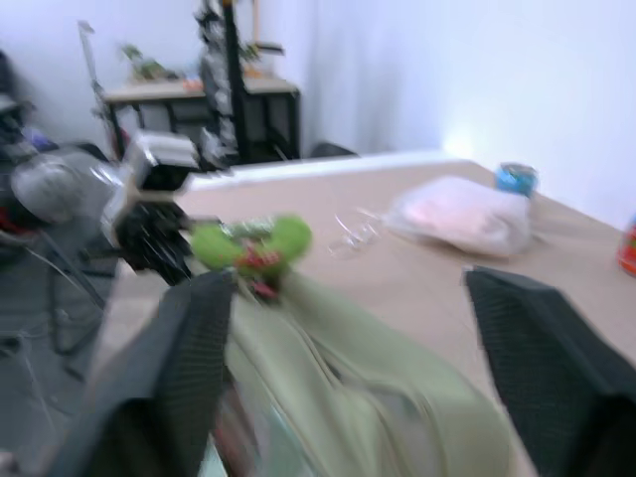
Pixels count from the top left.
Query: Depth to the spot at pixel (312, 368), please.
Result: 27.2 cm
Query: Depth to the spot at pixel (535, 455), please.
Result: 7.5 cm
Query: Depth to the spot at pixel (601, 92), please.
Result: 61.9 cm
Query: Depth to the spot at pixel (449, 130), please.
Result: 101.1 cm
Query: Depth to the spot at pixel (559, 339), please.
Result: 6.7 cm
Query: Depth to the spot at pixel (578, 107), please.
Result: 65.9 cm
